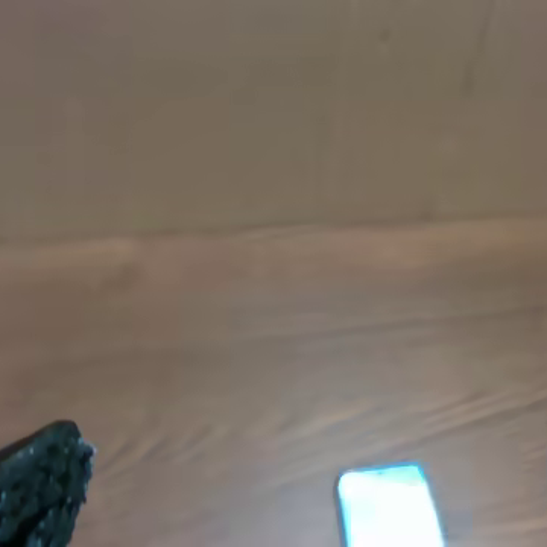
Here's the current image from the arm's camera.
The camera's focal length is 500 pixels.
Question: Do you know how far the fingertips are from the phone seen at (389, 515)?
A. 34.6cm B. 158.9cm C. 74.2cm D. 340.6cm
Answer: A

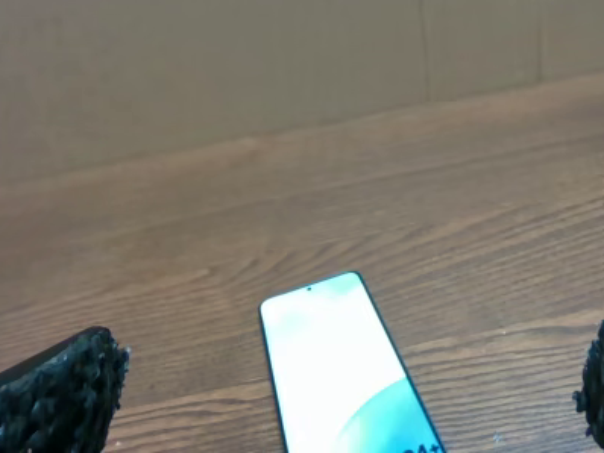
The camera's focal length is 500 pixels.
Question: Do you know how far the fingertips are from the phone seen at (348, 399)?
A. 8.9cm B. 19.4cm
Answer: B

